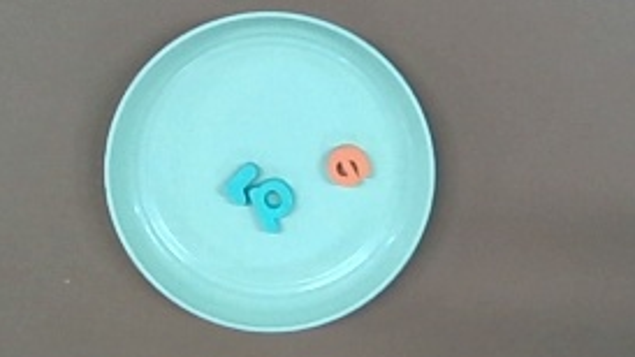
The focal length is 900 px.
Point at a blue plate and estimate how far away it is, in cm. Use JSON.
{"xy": [232, 214], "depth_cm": 56.2}
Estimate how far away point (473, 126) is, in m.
0.562
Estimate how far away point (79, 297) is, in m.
0.578
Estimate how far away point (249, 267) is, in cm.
56.8
